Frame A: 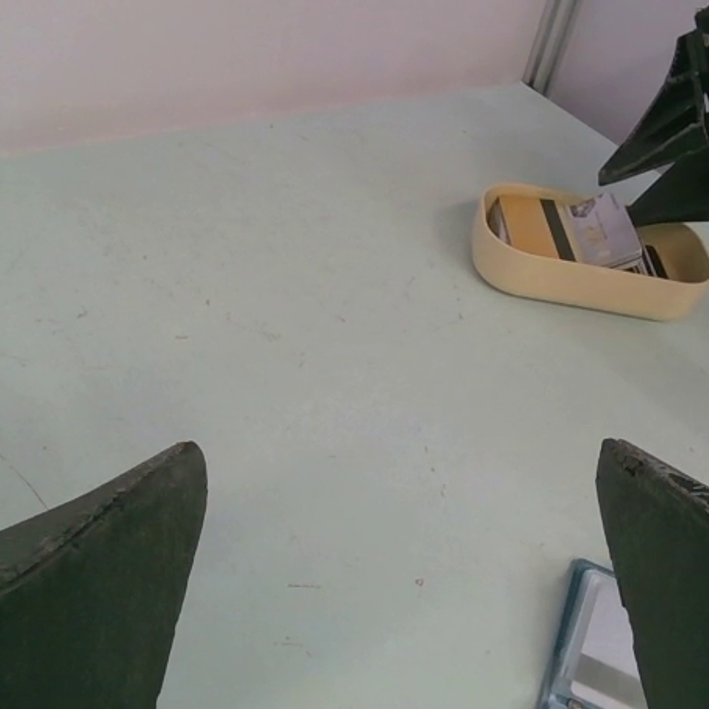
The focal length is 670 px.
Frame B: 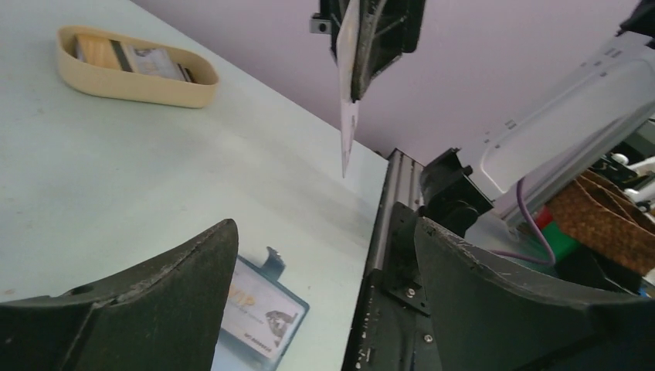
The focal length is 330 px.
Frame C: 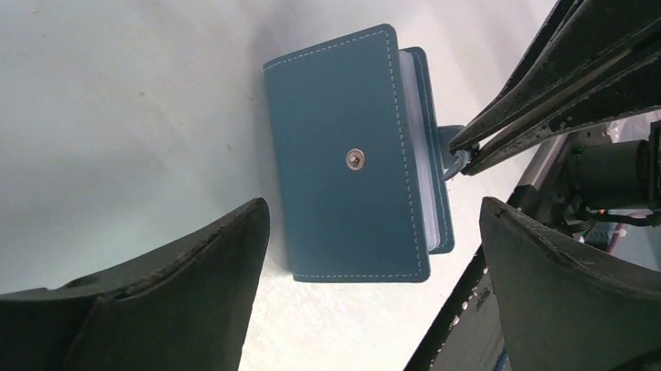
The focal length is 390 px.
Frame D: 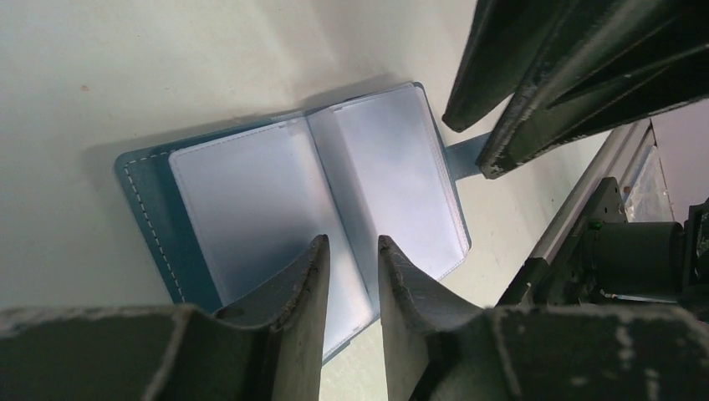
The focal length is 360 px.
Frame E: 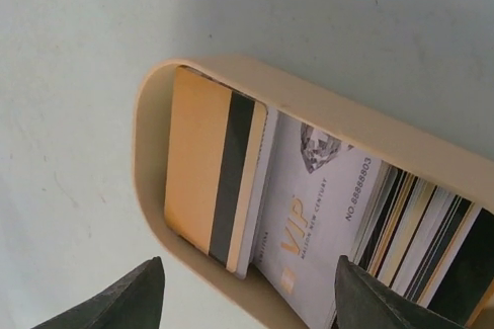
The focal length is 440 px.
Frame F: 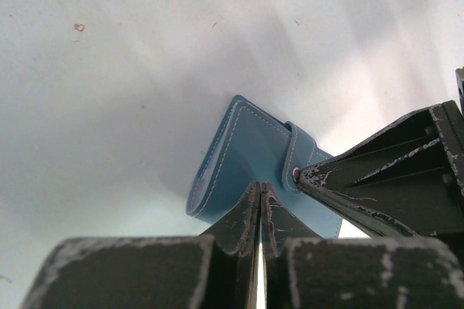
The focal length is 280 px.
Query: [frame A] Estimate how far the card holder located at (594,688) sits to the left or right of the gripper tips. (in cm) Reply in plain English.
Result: Looks like 9 centimetres right.
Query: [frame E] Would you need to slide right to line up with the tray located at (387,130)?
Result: yes
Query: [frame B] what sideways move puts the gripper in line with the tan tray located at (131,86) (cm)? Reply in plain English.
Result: Looks like 24 centimetres left.
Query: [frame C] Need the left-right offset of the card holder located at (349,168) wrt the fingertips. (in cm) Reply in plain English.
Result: Close to 1 centimetre left.
